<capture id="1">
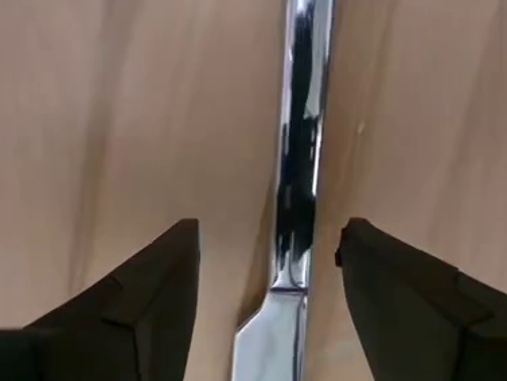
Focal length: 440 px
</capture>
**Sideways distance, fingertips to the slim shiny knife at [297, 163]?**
right: 0.007 meters

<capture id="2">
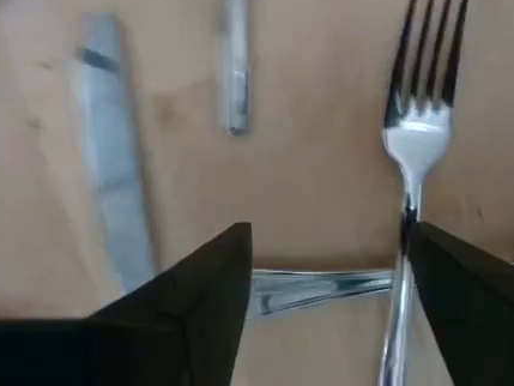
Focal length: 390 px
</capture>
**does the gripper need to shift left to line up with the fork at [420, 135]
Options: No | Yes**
No

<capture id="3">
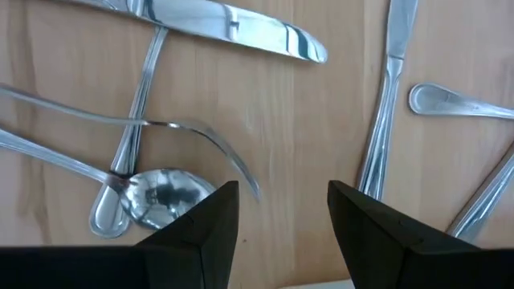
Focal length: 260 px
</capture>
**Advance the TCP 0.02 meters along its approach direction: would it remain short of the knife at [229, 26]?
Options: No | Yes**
Yes

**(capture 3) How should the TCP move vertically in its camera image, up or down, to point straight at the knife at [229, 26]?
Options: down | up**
up

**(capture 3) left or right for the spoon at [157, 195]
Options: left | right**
left

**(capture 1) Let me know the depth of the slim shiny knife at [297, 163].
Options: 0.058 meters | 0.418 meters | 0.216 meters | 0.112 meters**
0.112 meters

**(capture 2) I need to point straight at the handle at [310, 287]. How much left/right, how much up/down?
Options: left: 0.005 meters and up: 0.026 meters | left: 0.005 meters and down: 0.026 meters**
left: 0.005 meters and down: 0.026 meters

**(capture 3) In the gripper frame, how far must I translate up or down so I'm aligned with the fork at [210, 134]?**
up: 0.009 meters

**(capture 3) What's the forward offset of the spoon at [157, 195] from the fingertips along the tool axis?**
0.027 meters

